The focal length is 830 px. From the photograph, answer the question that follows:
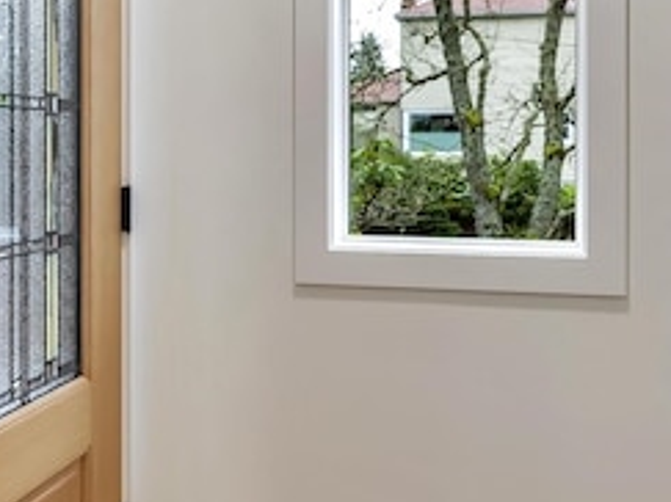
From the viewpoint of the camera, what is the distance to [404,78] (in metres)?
2.04

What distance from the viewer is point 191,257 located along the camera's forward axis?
212 centimetres

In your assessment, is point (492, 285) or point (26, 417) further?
point (492, 285)

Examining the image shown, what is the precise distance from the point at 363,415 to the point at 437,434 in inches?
7.2

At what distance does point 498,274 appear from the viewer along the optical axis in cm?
194

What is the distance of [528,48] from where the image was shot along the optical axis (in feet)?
6.42

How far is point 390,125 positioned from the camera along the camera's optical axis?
6.76 ft

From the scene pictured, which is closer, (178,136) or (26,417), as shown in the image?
(26,417)

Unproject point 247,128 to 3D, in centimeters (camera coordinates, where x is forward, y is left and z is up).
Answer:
(204, 22, 31)

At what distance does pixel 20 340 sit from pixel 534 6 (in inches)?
52.9

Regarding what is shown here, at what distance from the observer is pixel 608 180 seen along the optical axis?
185 centimetres

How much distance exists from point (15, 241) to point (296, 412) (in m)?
0.86

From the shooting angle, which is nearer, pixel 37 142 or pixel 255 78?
pixel 37 142

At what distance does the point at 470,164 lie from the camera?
2.03 meters

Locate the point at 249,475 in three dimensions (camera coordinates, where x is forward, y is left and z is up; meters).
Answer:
(2.17, 0.21, -0.54)

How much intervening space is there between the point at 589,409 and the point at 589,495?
0.20m

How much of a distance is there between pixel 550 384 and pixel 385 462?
44 centimetres

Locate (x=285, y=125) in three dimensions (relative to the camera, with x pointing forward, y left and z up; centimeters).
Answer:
(202, 12, 31)

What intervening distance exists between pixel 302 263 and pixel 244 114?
392mm

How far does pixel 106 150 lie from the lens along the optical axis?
1.77 m

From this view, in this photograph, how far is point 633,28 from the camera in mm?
1788
